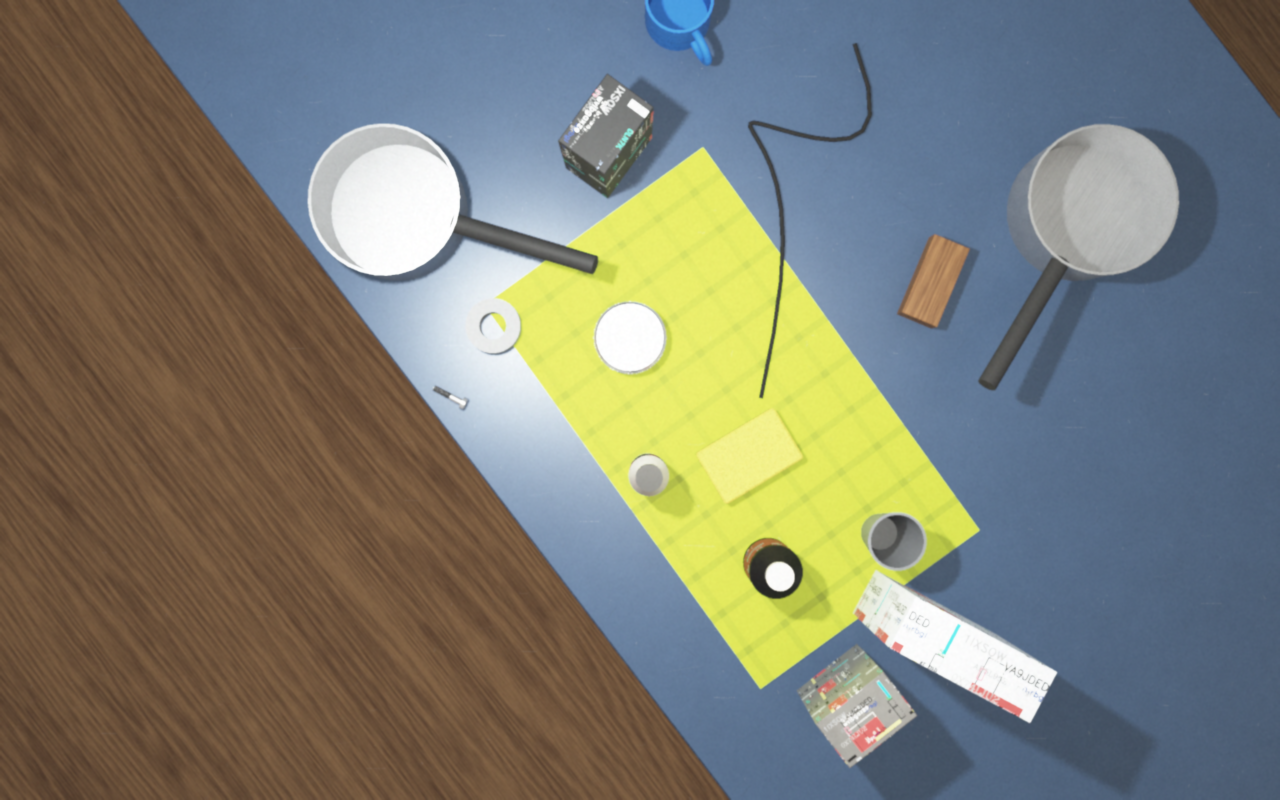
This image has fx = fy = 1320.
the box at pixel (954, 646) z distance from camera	135 cm.
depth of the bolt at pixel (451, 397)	157 cm.
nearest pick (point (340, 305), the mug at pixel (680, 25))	The mug at pixel (680, 25).
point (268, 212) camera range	231 cm.
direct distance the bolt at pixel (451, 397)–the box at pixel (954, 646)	64 cm.
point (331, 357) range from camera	231 cm.
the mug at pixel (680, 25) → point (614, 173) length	23 cm.
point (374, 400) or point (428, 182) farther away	Point (374, 400).
